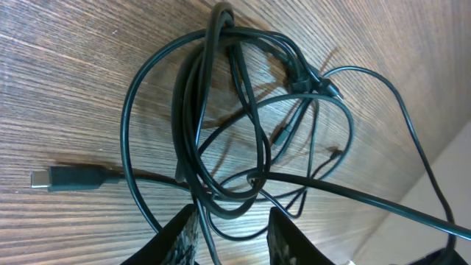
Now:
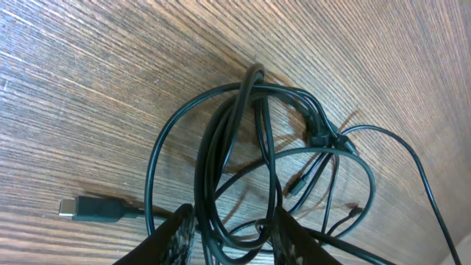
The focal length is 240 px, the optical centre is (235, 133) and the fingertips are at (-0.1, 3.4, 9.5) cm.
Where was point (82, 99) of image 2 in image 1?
[28, 58]
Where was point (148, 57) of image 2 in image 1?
[99, 3]
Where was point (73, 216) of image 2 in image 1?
[49, 187]
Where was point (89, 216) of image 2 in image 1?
[66, 185]
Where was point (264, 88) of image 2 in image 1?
[235, 33]
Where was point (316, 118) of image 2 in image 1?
[296, 63]
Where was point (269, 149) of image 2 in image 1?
[249, 99]
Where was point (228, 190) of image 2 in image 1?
[210, 146]
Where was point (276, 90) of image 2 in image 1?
[249, 34]
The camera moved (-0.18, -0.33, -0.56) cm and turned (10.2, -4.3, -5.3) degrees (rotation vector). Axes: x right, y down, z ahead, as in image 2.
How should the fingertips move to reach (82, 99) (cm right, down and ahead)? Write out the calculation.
Match in image 1: (28, 58)
Lens distortion: small
Corrected for the turn = (28, 58) rotated by (-10.2, 4.3, 5.3) degrees = (70, 90)
Disparity in x = 70 - 82 = -12 px
Pixels from centre = 70 - 235 = -165 px
Depth = (focal length * move right - pixels from centre * move ahead) / disparity = (240 * (-0.18) - (-165) * (-0.56)) / (-12) = (-43.2 - 92.4) / (-12) = -135.6 / (-12) = 11.3 cm
Right of the camera = (x - centre x) * depth / focal length = (82 - 235) * 11.3 / 240 = -7.2 cm
Down from the camera = (y - centre y) * depth / focal length = (99 - 133) * 11.3 / 240 = -1.6 cm
From the fingertips = (right, down, depth) - fingertips = (-7.2, -1.6, 11.3) - (-0.1, 3.4, 9.5) = (-7.1, -5.0, 1.8) cm
Between the fingers? no
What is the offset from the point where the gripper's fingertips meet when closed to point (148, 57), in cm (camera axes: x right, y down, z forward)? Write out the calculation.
Match in image 1: (99, 3)
Lens distortion: small
Corrected for the turn = (99, 3) rotated by (-10.2, 4.3, 5.3) degrees = (140, 48)
Disparity in y = 48 - 57 = -9 px, too small to triangulate
Estimated depth: about 11.5 cm
Right of the camera = (x - centre x) * depth / focal length = (148 - 235) * 11.5 / 240 = -4.2 cm
Down from the camera = (y - centre y) * depth / focal length = (57 - 133) * 11.5 / 240 = -3.6 cm
From the fingertips = (right, down, depth) - fingertips = (-4.2, -3.6, 11.5) - (-0.1, 3.4, 9.5) = (-4.1, -7.0, 2.0) cm
Between the fingers? no
